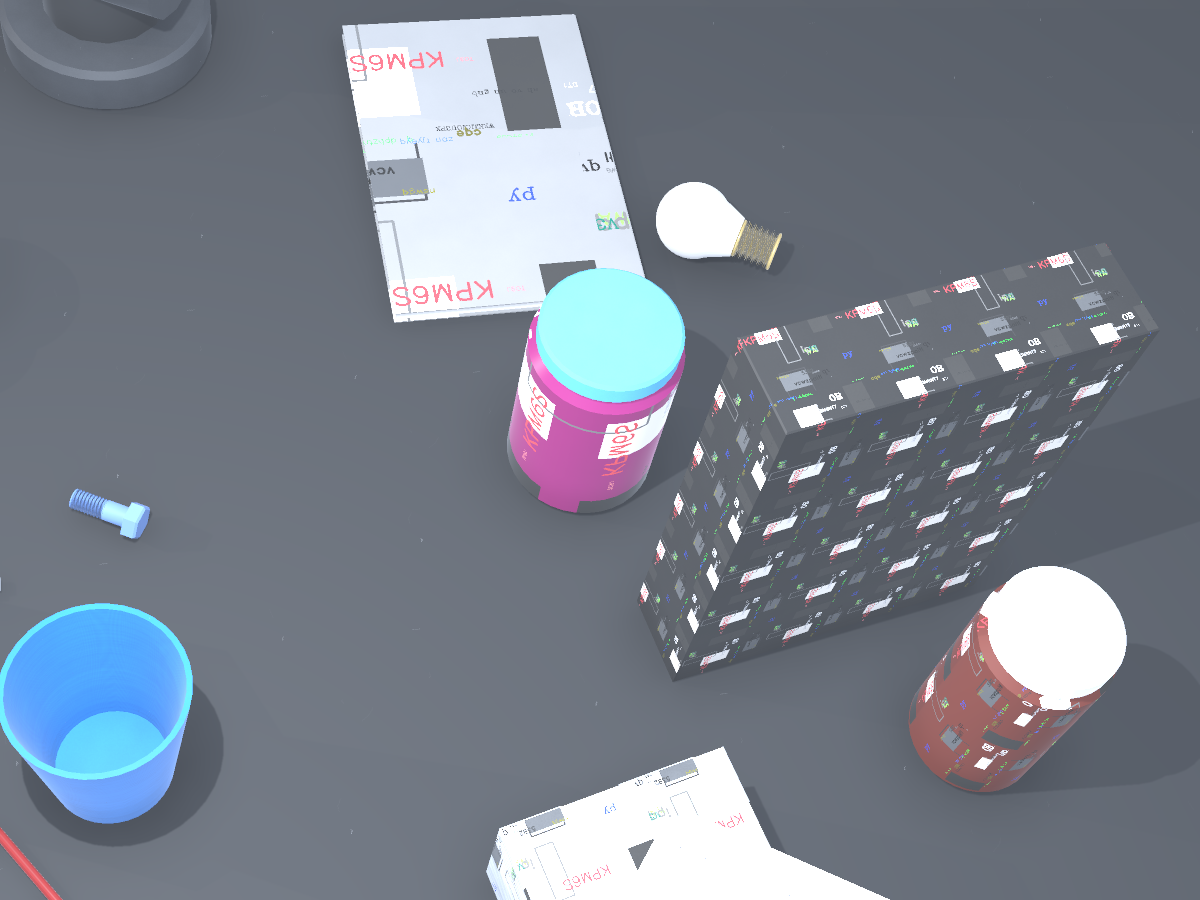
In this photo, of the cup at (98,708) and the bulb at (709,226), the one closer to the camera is the cup.
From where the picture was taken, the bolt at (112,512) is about one hundred one centimetres away.
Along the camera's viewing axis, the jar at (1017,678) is ninety centimetres out.
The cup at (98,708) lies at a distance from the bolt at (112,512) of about eleven centimetres.
